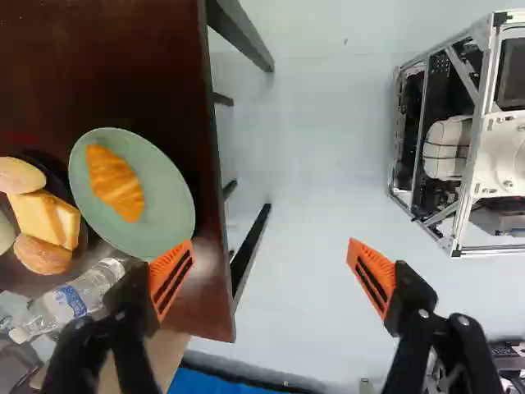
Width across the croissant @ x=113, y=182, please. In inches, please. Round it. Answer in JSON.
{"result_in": 3}
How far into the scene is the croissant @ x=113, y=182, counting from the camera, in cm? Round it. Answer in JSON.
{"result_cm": 31}
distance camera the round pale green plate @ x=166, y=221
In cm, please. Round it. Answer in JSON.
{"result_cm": 37}
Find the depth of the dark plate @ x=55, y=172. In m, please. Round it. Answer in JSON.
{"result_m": 0.37}
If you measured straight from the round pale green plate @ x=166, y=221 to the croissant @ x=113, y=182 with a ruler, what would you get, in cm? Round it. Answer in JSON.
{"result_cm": 10}
